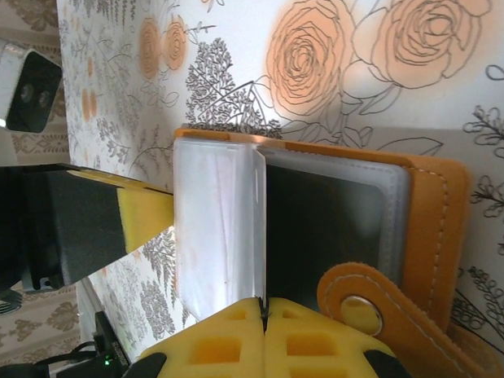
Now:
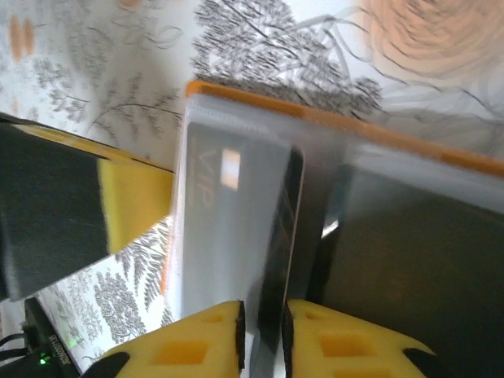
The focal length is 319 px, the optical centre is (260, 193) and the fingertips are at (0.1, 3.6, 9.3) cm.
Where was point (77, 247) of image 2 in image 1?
[105, 248]
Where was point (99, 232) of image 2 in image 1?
[119, 238]
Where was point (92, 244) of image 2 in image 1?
[114, 246]
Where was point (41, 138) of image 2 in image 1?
[83, 177]
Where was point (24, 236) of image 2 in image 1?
[72, 242]
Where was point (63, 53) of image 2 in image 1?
[113, 114]
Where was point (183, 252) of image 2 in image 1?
[183, 252]
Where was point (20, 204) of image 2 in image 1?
[70, 221]
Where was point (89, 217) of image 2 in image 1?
[112, 227]
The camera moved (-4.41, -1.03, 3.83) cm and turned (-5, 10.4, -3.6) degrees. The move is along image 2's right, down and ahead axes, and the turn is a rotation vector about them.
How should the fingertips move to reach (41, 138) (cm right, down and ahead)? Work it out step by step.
Match in image 1: (83, 177)
Lens distortion: small
Without the rotation = (83, 177) rotated by (5, -10.4, 3.6) degrees = (-2, 130)
Disparity in x = -2 - 41 = -43 px
Pixels from centre = -2 - 260 = -262 px
Depth = (focal length * move right - pixels from centre * move ahead) / disparity = (319 * (-4.41) - (-262) * 3.83) / (-43) = (-1406.79 - (-1003.46)) / (-43) = -403.33 / (-43) = 9.4 cm
Right of the camera = (x - centre x) * depth / focal length = (41 - 260) * 9.4 / 319 = -6.5 cm
Down from the camera = (y - centre y) * depth / focal length = (138 - 193) * 9.4 / 319 = -1.6 cm
From the fingertips = (right, down, depth) - fingertips = (-6.5, -1.6, 9.4) - (0.1, 3.6, 9.3) = (-6.6, -5.2, 0.1) cm
Would the fingertips close on that exact spot? no
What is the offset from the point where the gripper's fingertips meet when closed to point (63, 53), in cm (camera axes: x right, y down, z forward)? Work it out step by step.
Match in image 1: (113, 114)
Lens distortion: small
Without the rotation = (113, 114) rotated by (5, -10.4, 3.6) degrees = (37, 61)
Disparity in x = 37 - 63 = -26 px
Pixels from centre = 37 - 260 = -223 px
Depth = (focal length * move right - pixels from centre * move ahead) / disparity = (319 * (-4.41) - (-223) * 3.83) / (-26) = (-1406.79 - (-854.09)) / (-26) = -552.7 / (-26) = 21.3 cm
Right of the camera: about -13.3 cm
Down from the camera: about -9.5 cm
From the fingertips = (right, down, depth) - fingertips = (-13.3, -9.5, 21.3) - (0.1, 3.6, 9.3) = (-13.4, -13.1, 12.0) cm
Would the fingertips close on that exact spot? no
